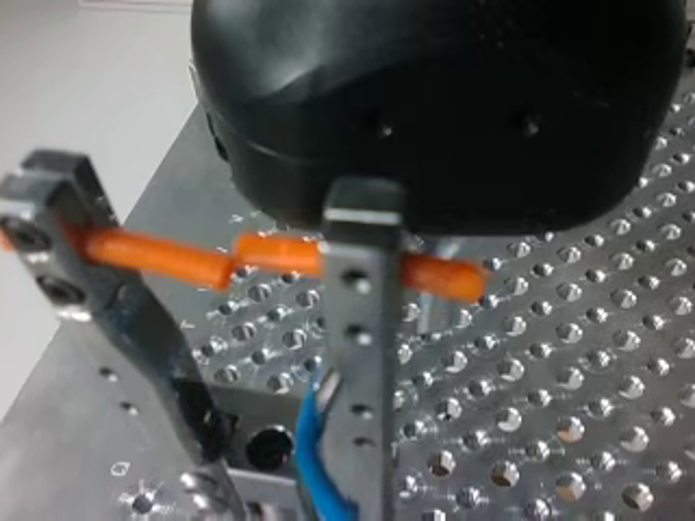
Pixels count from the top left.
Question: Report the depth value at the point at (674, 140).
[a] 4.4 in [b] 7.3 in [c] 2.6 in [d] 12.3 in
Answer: d

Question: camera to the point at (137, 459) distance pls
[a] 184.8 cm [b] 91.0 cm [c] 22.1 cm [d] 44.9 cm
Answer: c

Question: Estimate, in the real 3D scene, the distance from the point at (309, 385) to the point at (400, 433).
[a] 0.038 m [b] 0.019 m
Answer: a

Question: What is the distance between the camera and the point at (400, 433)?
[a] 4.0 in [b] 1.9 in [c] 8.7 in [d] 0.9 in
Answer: c

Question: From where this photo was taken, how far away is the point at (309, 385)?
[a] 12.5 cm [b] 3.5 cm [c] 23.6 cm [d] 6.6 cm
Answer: c

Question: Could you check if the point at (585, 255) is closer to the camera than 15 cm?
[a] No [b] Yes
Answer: a

